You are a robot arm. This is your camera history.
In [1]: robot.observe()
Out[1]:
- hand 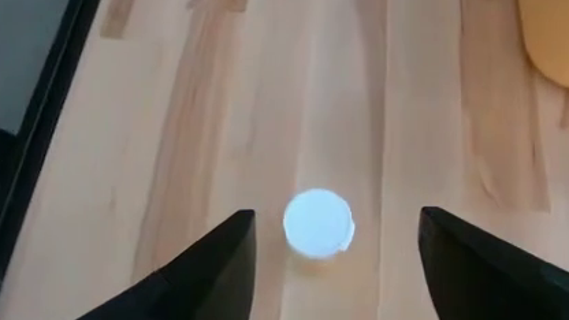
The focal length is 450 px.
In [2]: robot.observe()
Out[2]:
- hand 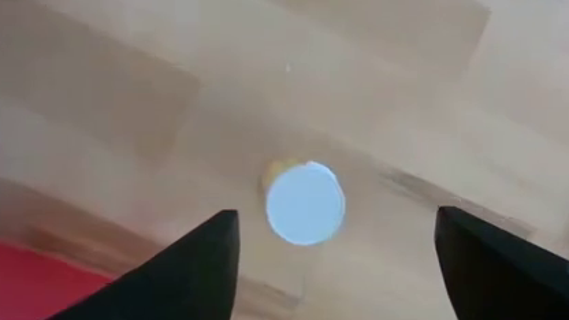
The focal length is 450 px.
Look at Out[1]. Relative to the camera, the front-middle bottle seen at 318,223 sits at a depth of 167 mm.
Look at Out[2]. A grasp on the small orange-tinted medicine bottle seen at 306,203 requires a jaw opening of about 26 mm.
